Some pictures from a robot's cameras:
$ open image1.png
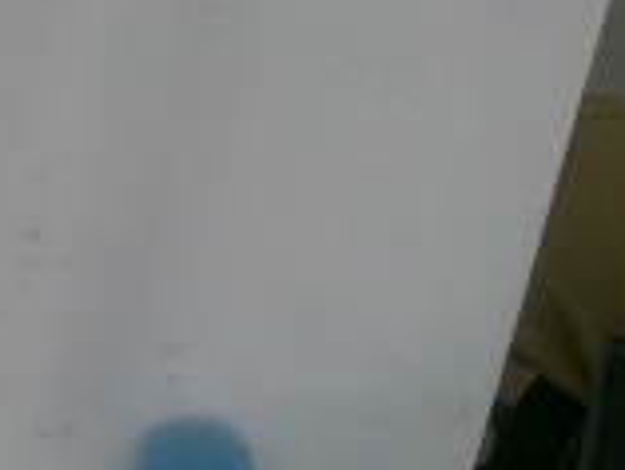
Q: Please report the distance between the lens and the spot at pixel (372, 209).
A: 0.340 meters
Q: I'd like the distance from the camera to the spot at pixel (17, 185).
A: 0.318 meters
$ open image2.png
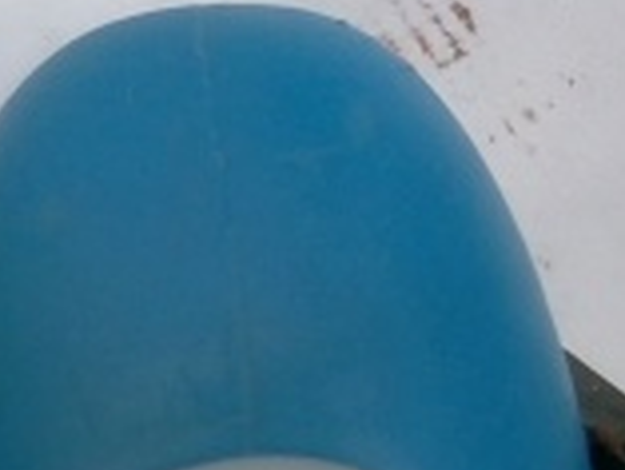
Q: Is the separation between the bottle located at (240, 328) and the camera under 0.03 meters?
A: No
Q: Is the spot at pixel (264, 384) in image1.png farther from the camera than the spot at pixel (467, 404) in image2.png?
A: Yes
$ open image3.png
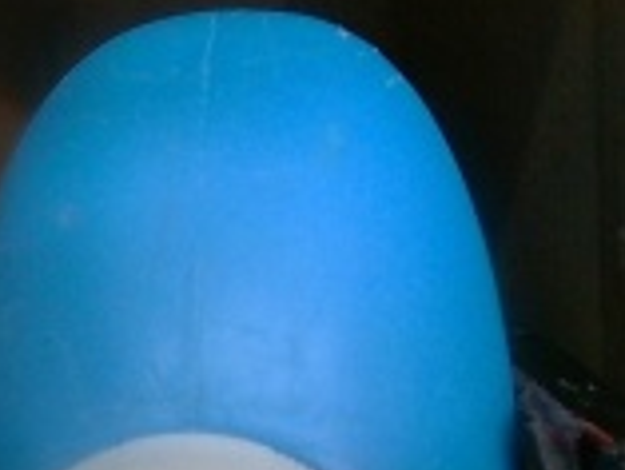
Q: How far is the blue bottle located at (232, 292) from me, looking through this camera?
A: 0.075 meters
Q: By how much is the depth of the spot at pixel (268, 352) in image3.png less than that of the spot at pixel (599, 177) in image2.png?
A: 0.359 meters
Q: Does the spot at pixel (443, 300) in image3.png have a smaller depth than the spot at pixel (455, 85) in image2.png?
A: Yes
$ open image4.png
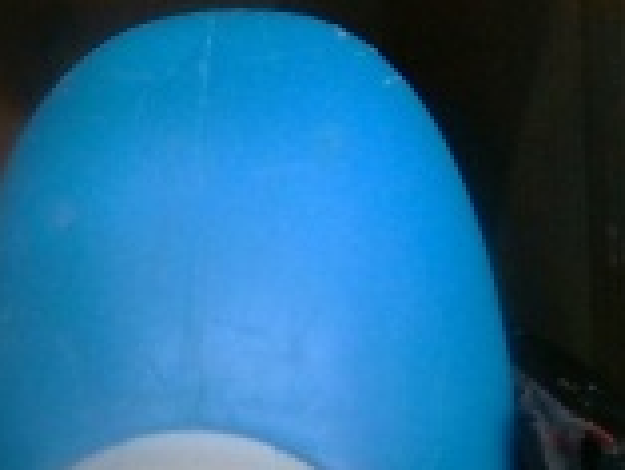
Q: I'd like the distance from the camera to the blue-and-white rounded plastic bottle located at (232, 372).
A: 0.072 meters
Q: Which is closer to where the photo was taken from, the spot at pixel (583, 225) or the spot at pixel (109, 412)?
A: The spot at pixel (109, 412)
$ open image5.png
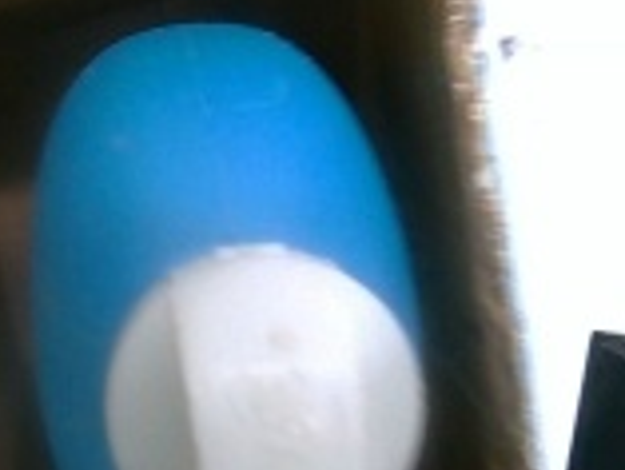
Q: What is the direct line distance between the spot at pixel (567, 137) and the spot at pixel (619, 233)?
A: 0.035 meters
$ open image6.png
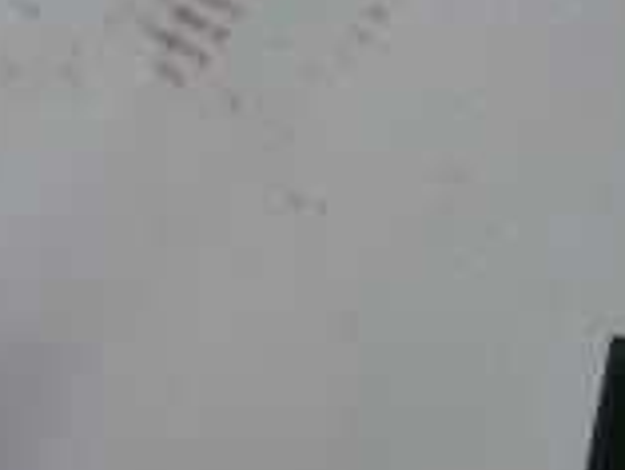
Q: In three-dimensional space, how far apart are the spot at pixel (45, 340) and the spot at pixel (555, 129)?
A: 0.208 meters
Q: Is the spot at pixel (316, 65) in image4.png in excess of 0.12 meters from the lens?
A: No
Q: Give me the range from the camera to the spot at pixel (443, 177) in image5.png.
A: 0.130 meters
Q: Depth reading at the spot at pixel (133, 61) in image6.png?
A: 0.330 meters
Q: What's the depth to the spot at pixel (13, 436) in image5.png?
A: 0.220 meters
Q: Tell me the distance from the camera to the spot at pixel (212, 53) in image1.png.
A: 0.333 meters
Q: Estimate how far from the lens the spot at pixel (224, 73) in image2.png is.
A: 0.088 meters
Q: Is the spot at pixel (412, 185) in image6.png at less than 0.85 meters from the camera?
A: Yes
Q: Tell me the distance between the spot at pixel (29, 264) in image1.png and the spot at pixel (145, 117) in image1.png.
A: 0.071 meters
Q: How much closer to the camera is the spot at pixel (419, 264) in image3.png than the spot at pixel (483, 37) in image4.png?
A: 0.067 meters
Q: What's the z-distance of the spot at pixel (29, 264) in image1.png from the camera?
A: 0.318 meters
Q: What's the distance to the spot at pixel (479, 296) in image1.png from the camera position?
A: 0.345 meters
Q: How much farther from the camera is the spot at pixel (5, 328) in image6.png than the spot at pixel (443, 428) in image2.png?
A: 0.243 meters
